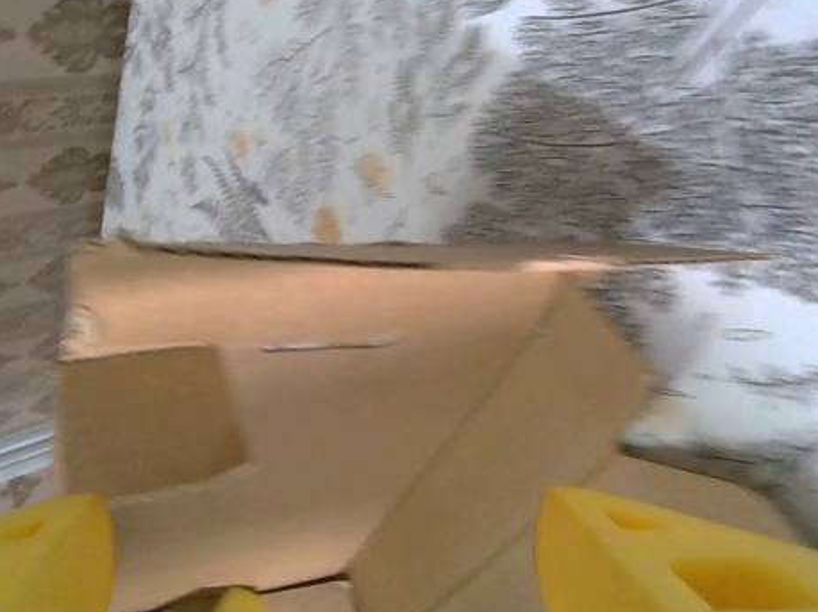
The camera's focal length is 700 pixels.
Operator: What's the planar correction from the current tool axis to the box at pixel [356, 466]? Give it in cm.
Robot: right 1; down 10
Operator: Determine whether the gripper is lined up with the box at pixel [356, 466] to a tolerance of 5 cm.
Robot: no
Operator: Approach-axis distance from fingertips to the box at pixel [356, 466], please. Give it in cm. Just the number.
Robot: 12
